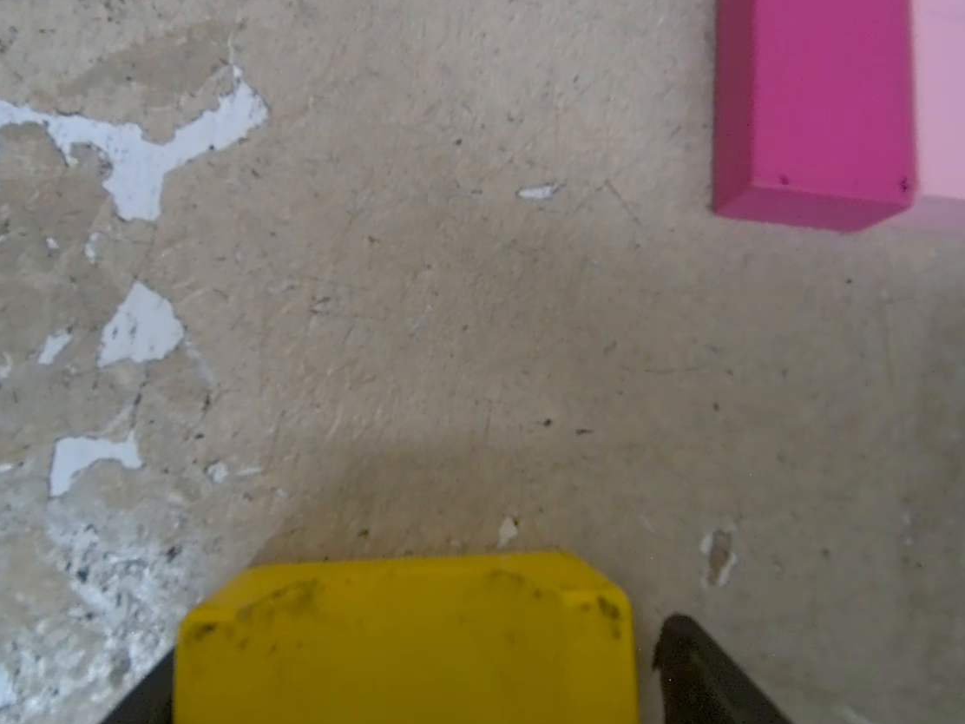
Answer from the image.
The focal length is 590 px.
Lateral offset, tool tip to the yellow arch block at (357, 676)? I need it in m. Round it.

0.01m left

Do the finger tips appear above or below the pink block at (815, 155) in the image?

Below

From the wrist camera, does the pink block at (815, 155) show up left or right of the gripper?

Right

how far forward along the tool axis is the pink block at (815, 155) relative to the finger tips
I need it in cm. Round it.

4cm

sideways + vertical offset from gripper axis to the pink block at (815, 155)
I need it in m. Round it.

0.07m right and 0.07m up

